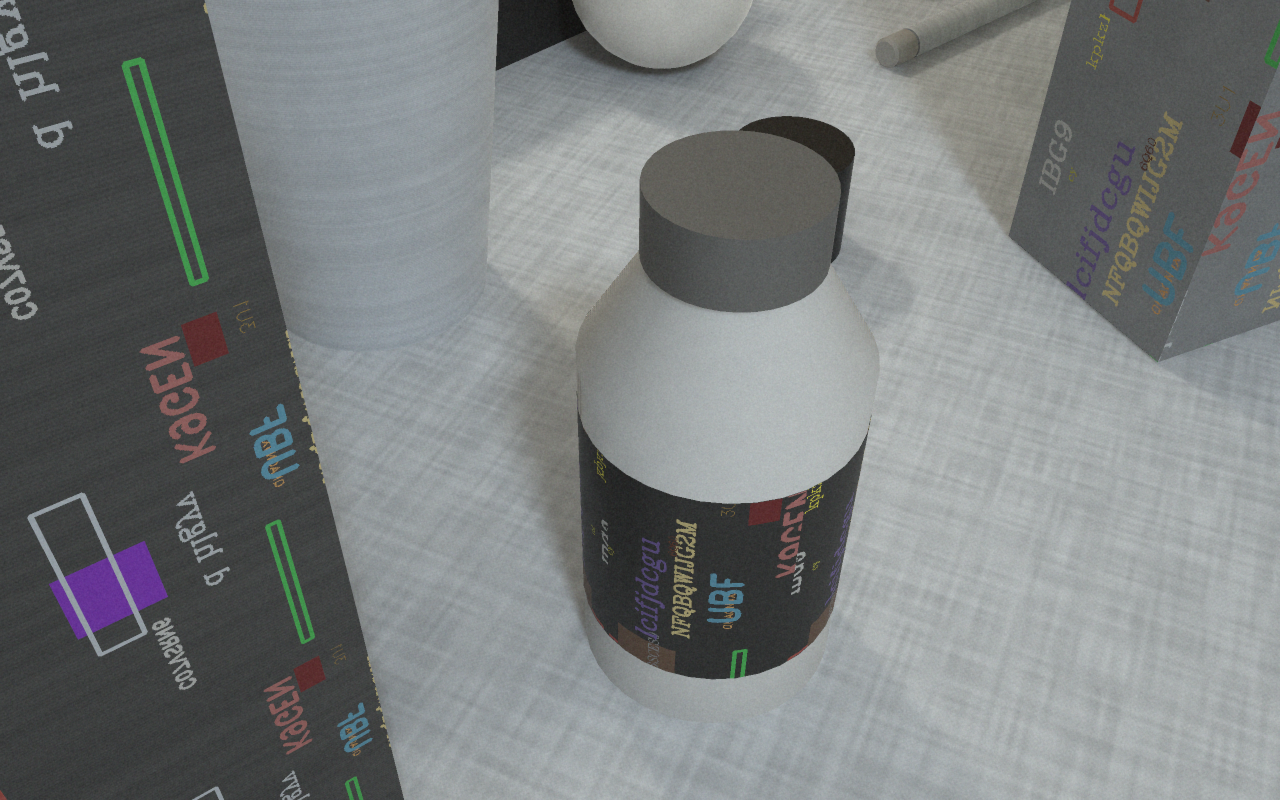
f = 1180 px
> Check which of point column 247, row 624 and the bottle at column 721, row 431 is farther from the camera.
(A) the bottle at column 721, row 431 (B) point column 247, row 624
(A)
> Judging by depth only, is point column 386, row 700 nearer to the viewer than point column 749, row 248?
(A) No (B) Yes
(A)
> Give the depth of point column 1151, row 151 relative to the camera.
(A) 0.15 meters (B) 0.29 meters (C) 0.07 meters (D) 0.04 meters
(B)
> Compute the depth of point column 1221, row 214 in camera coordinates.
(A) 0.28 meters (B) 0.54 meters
(A)
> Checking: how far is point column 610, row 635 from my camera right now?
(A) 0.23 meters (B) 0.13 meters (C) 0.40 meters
(A)
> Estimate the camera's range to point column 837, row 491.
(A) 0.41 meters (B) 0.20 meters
(B)
